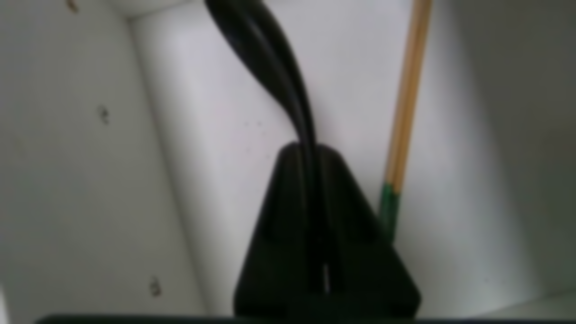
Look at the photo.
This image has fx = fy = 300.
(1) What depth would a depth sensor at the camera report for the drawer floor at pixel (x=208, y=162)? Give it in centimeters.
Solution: 22.4 cm.
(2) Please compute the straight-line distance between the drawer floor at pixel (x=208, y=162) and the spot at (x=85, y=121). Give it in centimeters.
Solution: 9.1 cm.
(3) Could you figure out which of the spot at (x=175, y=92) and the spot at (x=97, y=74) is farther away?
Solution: The spot at (x=175, y=92).
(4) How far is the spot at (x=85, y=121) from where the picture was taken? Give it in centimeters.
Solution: 14.6 cm.
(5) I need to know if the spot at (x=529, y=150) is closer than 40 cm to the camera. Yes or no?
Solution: Yes.
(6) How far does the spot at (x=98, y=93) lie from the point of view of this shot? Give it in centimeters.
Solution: 16.4 cm.
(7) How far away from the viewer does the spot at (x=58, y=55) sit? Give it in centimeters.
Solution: 14.1 cm.
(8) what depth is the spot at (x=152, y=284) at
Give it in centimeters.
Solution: 16.2 cm.
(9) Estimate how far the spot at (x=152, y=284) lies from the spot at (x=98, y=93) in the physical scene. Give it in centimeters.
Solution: 11.2 cm.
